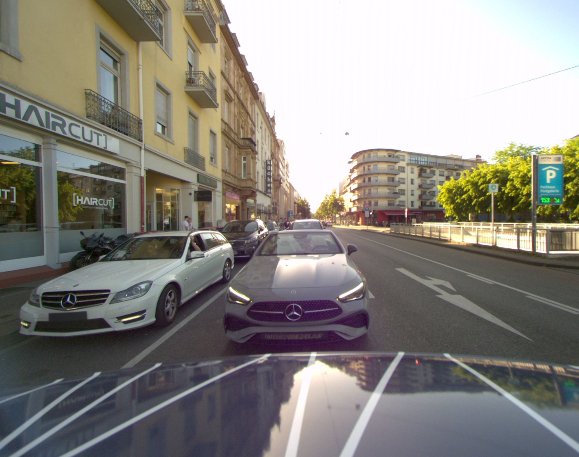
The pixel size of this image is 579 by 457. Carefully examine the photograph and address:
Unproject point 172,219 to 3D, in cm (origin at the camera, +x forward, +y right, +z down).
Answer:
(1630, -686, -56)

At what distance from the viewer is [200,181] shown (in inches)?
624

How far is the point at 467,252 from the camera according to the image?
1206 centimetres

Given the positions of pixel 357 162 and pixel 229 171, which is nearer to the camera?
pixel 229 171

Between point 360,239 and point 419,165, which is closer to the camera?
point 360,239

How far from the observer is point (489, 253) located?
1103cm

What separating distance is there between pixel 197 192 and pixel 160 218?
3013mm

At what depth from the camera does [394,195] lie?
58.3 m

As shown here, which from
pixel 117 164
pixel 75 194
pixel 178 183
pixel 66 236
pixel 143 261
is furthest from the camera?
pixel 178 183

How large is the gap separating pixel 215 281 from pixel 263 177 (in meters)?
31.0

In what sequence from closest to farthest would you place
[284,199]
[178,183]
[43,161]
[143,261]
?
[143,261] < [43,161] < [178,183] < [284,199]

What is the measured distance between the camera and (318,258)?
5.35 metres

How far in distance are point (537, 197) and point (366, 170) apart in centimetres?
5269

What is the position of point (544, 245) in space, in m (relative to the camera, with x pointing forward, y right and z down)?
(8.70, 9.50, 0.62)

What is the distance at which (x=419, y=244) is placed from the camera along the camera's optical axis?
16.0 m

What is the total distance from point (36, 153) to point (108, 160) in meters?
2.23

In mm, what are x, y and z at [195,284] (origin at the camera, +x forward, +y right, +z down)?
(5170, -1754, 1066)

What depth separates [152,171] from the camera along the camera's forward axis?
11440mm

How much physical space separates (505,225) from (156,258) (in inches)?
1235

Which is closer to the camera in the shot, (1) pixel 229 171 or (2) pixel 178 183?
(2) pixel 178 183

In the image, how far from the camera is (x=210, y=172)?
1740 centimetres

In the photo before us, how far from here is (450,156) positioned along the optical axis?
64543 mm

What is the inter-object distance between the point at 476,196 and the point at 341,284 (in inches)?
1251
